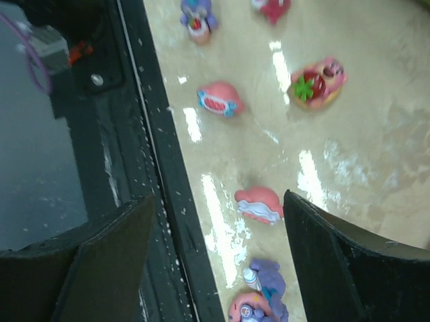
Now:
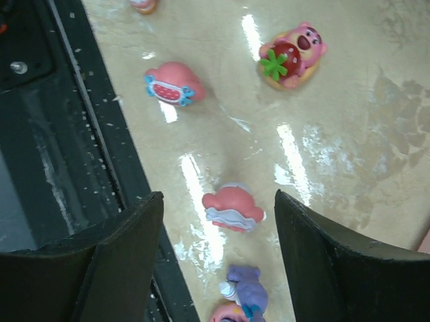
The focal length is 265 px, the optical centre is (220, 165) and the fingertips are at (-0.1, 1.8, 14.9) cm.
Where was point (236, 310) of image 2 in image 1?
[255, 298]
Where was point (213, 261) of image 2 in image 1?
[238, 253]
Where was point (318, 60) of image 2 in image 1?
[340, 86]
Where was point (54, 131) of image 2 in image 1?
[116, 131]
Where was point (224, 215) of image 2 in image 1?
[253, 207]
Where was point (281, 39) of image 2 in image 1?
[310, 68]
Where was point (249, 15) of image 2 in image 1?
[284, 48]
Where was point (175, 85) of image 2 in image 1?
[222, 99]
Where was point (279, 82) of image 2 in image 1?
[305, 103]
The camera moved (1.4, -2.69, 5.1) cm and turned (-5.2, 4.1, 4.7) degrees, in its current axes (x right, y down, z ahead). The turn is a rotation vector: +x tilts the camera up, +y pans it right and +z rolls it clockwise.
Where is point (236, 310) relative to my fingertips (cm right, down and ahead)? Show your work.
Same point in image 1: (255, 298)
Lens distortion: small
Corrected for the turn = (255, 298) rotated by (5.2, -4.1, -4.7) degrees = (244, 266)
Shift in y = 266 - 310 = -44 px
Pixels from centre = 266 - 165 = 101 px
Depth = (focal length × move down - pixels from centre × move ahead) / shift = (265 × (-2.69) - 101 × 5.1) / (-44) = (-712.85 - 515.1) / (-44) = -1227.95 / (-44) = 27.9 cm
Right of the camera ≈ 1.7 cm
Down from the camera ≈ 15.4 cm
Offset = (right, down, depth) - fingertips = (1.7, 15.4, 27.9) - (-0.1, 1.8, 14.9) = (1.8, 13.6, 13.0) cm
Between the fingers? no
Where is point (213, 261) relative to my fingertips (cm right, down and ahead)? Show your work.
Same point in image 1: (238, 253)
Lens distortion: small
Corrected for the turn = (238, 253) rotated by (5.2, -4.1, -4.7) degrees = (225, 226)
Shift in y = 226 - 261 = -35 px
Pixels from centre = 226 - 165 = 61 px
Depth = (focal length × move down - pixels from centre × move ahead) / shift = (265 × (-2.69) - 61 × 5.1) / (-35) = (-712.85 - 311.1) / (-35) = -1023.95 / (-35) = 29.3 cm
Right of the camera = (x - centre x) × depth / focal length = (213 - 220) × 29.3 / 265 = -0.8 cm
Down from the camera = (y - centre y) × depth / focal length = (261 - 165) × 29.3 / 265 = 10.6 cm
Offset = (right, down, depth) - fingertips = (-0.8, 10.6, 29.3) - (-0.1, 1.8, 14.9) = (-0.7, 8.8, 14.4) cm
Between the fingers? no
